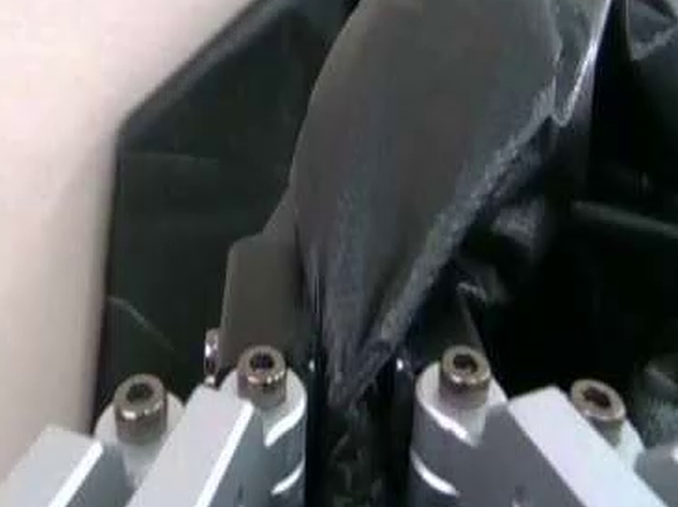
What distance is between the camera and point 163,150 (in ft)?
1.001

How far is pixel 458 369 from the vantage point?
3.67 inches

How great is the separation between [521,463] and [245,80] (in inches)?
10.58

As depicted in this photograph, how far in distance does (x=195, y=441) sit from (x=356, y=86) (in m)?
0.062

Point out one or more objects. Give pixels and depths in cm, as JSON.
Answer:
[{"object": "garbage bag", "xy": [521, 148], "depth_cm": 10.8}]

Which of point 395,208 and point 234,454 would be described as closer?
point 234,454

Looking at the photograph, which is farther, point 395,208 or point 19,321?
point 19,321

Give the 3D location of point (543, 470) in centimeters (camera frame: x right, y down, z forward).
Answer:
(2.4, 1.9, 7.3)

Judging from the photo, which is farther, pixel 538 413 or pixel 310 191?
pixel 310 191

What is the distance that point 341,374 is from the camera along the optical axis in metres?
0.099

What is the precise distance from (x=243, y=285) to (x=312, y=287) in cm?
1.3

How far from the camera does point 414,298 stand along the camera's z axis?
10.0 cm

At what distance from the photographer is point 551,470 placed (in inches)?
2.84

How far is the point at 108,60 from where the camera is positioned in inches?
11.35

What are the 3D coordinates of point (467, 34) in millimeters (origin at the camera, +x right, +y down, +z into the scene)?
(23, -30, 112)

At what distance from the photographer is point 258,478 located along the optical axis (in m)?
0.084

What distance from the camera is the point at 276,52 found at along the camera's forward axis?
32.6cm

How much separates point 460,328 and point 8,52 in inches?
9.65
